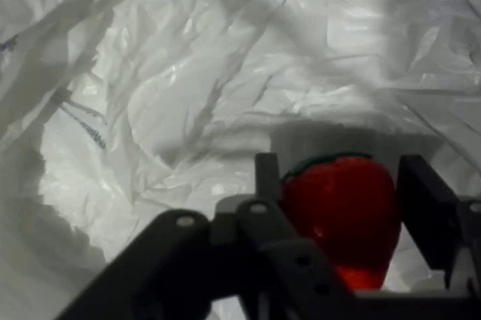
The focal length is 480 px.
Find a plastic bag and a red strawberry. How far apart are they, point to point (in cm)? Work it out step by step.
Plastic bag: at (102, 35), depth ≈ 17.9 cm
Red strawberry: at (339, 200), depth ≈ 15.3 cm
Gap in the image plane ≈ 10.1 cm
Depth gap = 17.9 - 15.3 = 2.6 cm
Distance = √(gap in the image plane² + depth gap²) = √(10.1² + 2.6²) = 10.4 cm
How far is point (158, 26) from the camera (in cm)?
17.2
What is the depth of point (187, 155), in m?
0.196
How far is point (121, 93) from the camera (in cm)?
19.0
